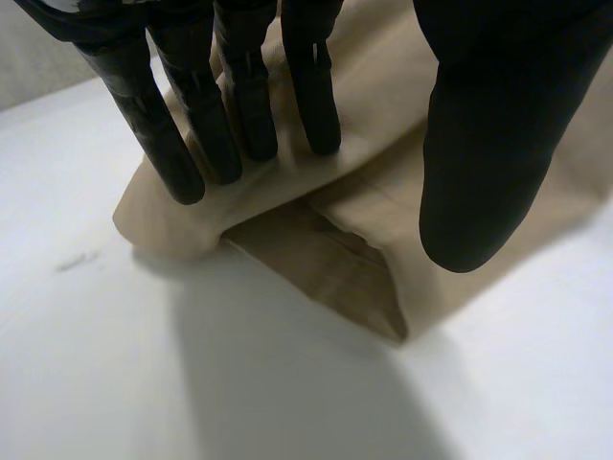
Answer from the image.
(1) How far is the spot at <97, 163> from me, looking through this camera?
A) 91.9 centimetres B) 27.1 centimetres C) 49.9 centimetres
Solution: C
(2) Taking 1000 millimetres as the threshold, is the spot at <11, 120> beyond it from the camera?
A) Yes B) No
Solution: B
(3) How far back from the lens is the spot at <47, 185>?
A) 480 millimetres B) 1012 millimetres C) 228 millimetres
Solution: A
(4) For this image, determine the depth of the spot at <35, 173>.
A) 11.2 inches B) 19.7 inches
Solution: B
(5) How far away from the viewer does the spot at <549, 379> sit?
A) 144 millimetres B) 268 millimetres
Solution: B
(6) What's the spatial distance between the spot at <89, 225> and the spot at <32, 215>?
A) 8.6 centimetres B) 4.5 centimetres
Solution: A
